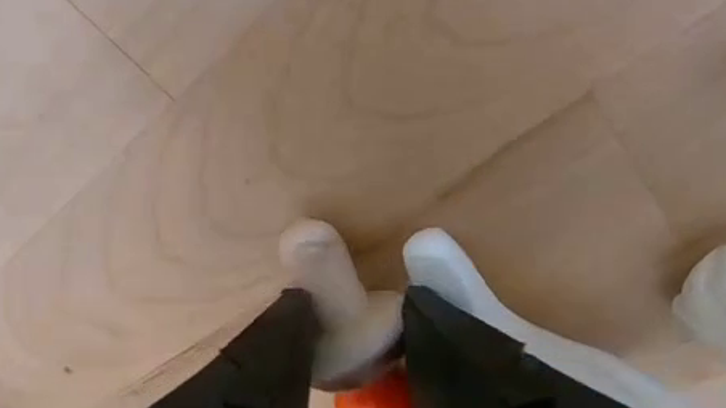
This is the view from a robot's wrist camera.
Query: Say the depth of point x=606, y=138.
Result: 102 millimeters
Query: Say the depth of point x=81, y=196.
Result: 105 millimeters
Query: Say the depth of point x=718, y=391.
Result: 142 millimeters
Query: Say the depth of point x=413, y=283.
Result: 114 millimeters
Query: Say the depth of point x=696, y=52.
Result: 94 millimeters
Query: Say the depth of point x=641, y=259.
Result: 118 millimeters
